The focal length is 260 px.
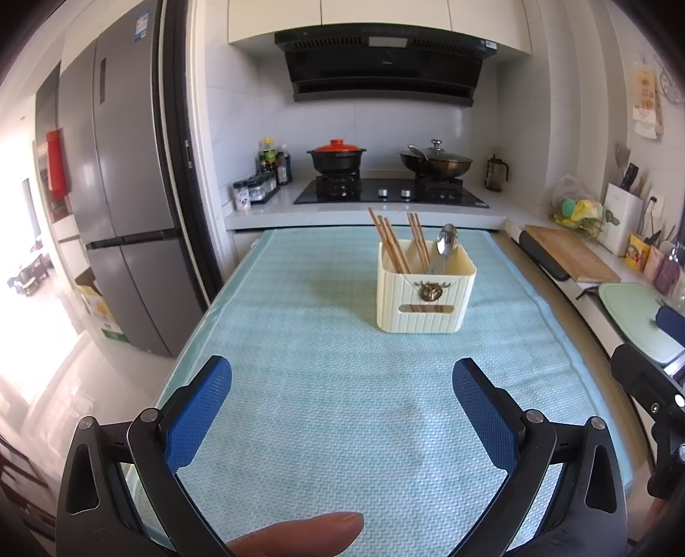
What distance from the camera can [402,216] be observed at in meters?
0.828

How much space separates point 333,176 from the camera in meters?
1.036

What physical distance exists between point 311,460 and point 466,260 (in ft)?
1.296

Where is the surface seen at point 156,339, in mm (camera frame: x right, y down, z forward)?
(-1056, 321, 1237)

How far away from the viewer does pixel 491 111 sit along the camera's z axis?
101.2cm

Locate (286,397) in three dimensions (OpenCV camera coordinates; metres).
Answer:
(-0.079, 0.165, 0.356)

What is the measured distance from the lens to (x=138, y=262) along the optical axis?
94.6cm

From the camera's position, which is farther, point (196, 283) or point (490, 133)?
point (490, 133)

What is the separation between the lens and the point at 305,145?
1226 mm

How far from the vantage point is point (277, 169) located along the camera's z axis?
118.8 cm

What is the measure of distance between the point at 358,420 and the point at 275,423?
0.371ft

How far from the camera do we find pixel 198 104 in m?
0.598

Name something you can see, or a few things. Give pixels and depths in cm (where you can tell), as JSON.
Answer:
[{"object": "cream ribbed utensil holder", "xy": [424, 294], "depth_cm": 40.2}, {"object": "red-lidded pot", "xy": [338, 157], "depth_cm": 95.7}, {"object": "fridge", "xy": [116, 206]}, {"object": "wok", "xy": [437, 161], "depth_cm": 86.9}, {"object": "metal spoon", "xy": [445, 244], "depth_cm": 46.5}, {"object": "light blue table mat", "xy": [326, 386], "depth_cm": 37.3}]

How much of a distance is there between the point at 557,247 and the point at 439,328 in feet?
1.599

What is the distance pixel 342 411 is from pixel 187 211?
0.823m

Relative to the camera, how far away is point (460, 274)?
438mm

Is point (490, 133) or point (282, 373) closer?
point (282, 373)

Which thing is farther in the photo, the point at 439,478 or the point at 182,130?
the point at 182,130
